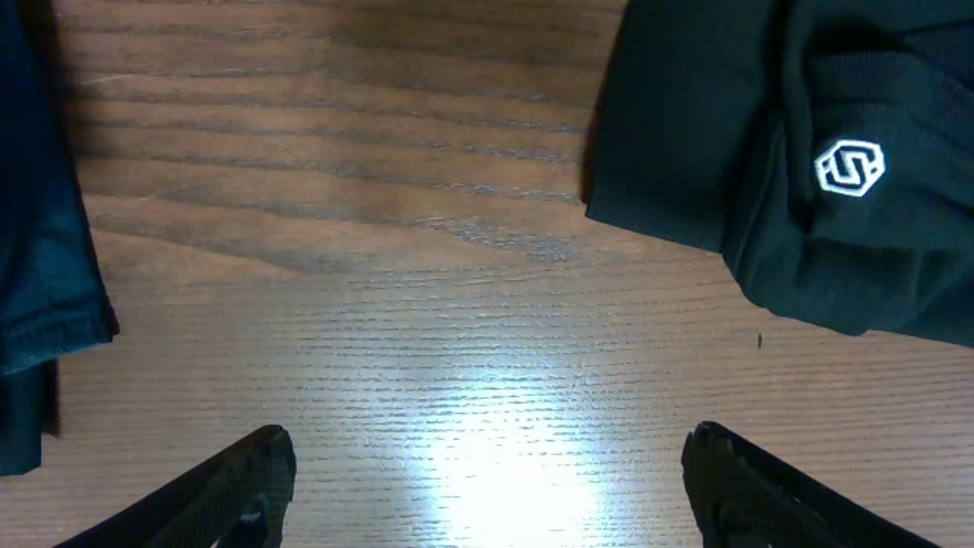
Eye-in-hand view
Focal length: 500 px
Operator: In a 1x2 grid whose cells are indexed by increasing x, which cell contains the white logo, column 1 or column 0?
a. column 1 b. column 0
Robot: a. column 1
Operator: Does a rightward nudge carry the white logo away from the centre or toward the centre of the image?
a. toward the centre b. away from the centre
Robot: b. away from the centre
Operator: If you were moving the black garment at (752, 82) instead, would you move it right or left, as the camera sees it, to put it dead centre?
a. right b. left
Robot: b. left
